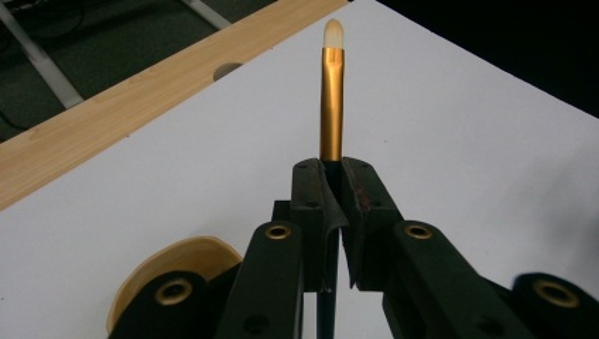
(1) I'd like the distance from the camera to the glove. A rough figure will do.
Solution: not in view
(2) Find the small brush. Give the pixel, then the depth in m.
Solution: (331,99), 0.12 m
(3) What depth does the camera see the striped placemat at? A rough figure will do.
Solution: not found
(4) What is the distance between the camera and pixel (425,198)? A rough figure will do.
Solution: roughly 0.29 m
